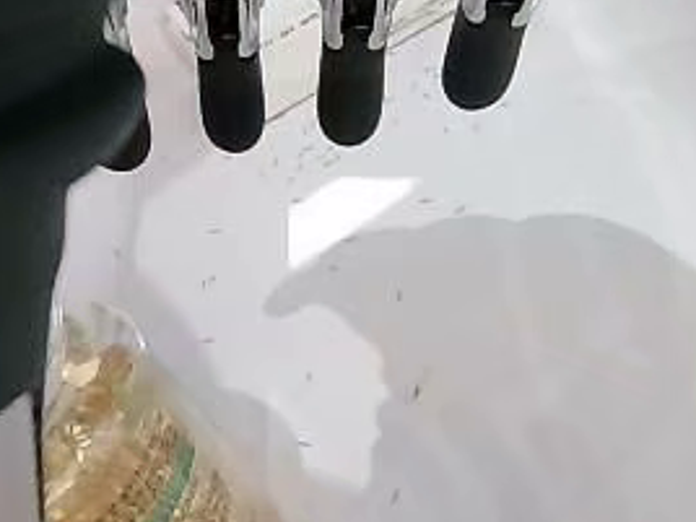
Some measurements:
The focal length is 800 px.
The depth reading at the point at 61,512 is 0.123 m.
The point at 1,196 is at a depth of 0.052 m.
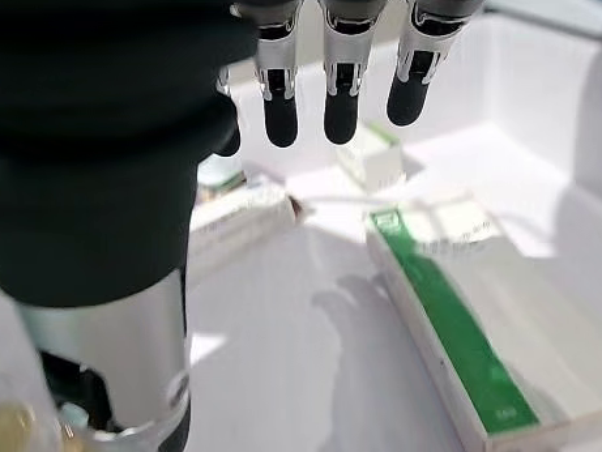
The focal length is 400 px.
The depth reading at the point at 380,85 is 0.388 m.
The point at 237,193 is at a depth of 0.370 m.
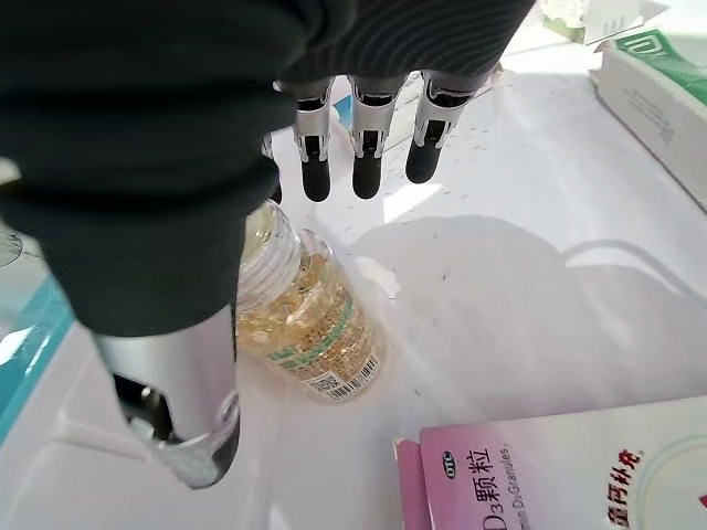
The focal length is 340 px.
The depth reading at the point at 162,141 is 0.043 m.
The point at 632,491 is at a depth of 0.084 m.
